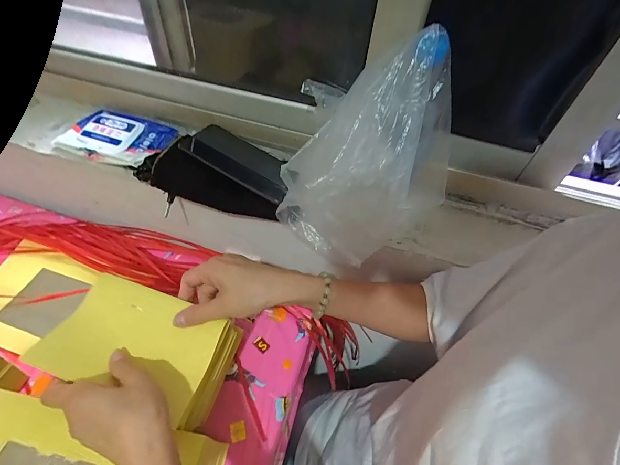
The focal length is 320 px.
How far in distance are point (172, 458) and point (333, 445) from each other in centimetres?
30.4

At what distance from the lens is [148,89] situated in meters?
0.48

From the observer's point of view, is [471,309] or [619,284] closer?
[619,284]

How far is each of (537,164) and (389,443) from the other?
394mm

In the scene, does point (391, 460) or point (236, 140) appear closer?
point (391, 460)

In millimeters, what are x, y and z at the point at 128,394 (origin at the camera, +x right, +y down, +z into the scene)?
(-149, 133, 265)

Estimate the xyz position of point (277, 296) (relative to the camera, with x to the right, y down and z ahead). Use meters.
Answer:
(-0.034, 0.066, 0.332)

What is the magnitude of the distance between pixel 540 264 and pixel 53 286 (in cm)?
63.4

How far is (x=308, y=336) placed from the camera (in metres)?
0.47

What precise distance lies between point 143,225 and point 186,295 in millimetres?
265

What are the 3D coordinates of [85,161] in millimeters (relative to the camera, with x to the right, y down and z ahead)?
(-338, -106, 489)

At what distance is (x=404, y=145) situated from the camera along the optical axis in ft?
0.96

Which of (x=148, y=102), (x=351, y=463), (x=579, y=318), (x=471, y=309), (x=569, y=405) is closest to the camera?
(x=569, y=405)

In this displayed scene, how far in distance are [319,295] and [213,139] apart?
31.3 cm

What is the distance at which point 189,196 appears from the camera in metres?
0.42

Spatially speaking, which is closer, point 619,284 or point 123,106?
point 619,284

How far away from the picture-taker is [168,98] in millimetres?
484

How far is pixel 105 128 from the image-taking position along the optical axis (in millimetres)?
490

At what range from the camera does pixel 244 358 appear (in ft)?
1.47

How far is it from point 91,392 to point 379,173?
0.31m

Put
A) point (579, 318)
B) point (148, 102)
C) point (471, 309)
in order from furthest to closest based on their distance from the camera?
point (148, 102)
point (471, 309)
point (579, 318)

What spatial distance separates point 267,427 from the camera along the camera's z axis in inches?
15.69

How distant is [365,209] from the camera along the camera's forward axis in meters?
0.32
